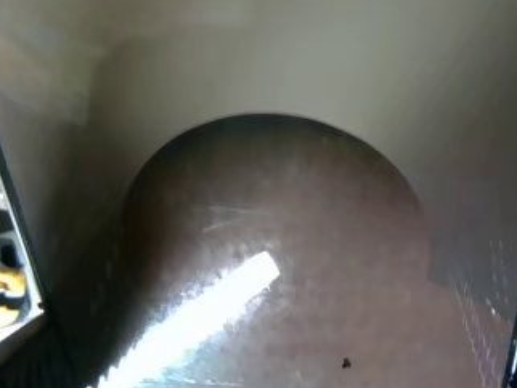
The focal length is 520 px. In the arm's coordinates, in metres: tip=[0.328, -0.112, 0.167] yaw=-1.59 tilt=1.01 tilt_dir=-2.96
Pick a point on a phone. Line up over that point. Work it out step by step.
Phone: pixel (272, 47)
Where the gripper would land: (294, 342)
Offset right in the image ≈ 0.010 m, after correcting for the viewing angle (in raw pixels, the point is left of the landing spot)
Offset up in the image ≈ 0.032 m
Image right, in the arm's axes = (cos(yaw), sin(yaw)) = (cos(-1.59), sin(-1.59)) = (-0.019, -1.000)
Image up, in the arm's axes = (-sin(yaw), cos(yaw)) = (1.000, -0.019)
Move = offset right × image right + offset up × image up = 0.010 × (-0.019, -1.000) + 0.032 × (1.000, -0.019) = (0.032, -0.011) m
Target = tip + move = (0.328, -0.112) + (0.032, -0.011) = (0.360, -0.123) m
Distance to move = √(0.032² + (-0.011)²) = 0.034 m
Lined up already (within 0.02 m)? 0.034 ≥ 0.02, so no
